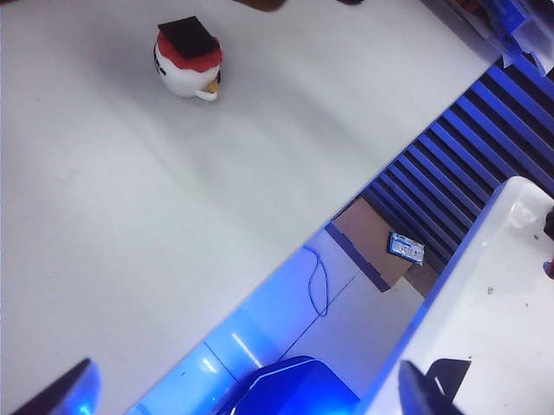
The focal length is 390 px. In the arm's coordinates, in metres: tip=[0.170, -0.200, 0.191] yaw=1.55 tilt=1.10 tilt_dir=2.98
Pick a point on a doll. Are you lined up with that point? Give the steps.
Doll: pixel (189, 59)
Where the gripper would land if lowered straight down: below the picture
Error right in the picture ≈ -0.040 m
Error up in the picture ≈ 0.242 m
Picture right, in the arm's axes = (cos(yaw), sin(yaw)) = (cos(1.55), sin(1.55)) = (0.021, 1.000)
Picture up, in the arm's axes = (-sin(yaw), cos(yaw)) = (-1.000, 0.021)
Move = error right × picture right + error up × picture up = -0.040 × (0.021, 1.000) + 0.242 × (-1.000, 0.021) = (-0.243, -0.035) m
Goal = tip + move = (0.170, -0.200) + (-0.243, -0.035) = (-0.073, -0.235) m
Distance to move = √((-0.243)² + (-0.035)²) = 0.246 m
Lined up (within 0.02 m)? 0.246 ≥ 0.02, so no
